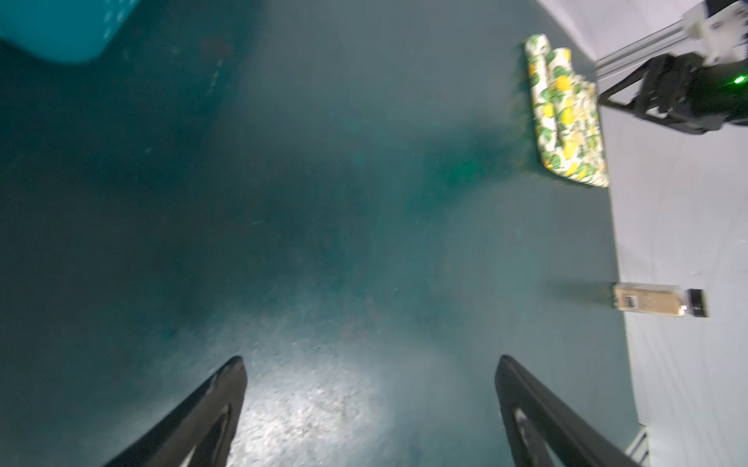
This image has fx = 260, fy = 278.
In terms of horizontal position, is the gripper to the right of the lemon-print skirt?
No.
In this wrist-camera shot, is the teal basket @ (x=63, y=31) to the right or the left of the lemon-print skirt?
left
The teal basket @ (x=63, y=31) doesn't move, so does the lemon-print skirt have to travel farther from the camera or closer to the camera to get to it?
closer
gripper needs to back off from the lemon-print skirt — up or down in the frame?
down
